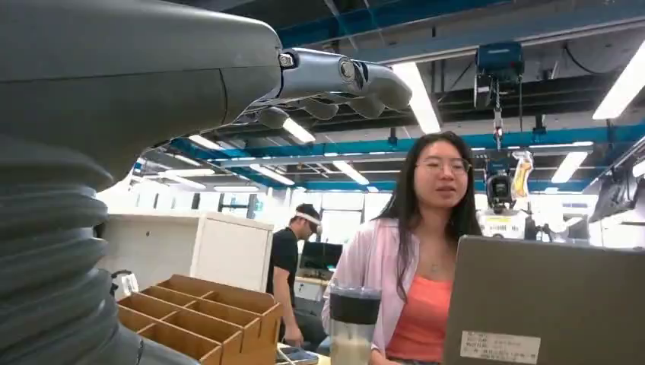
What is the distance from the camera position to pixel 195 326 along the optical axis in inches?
13.05

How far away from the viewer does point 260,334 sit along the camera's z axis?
0.328m

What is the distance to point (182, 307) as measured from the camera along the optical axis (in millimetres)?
344

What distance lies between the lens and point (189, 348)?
0.298 meters

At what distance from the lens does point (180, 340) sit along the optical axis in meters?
0.304

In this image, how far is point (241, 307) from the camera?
1.202 feet

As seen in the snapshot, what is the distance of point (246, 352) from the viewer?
0.311 metres

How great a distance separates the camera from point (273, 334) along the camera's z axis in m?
0.349
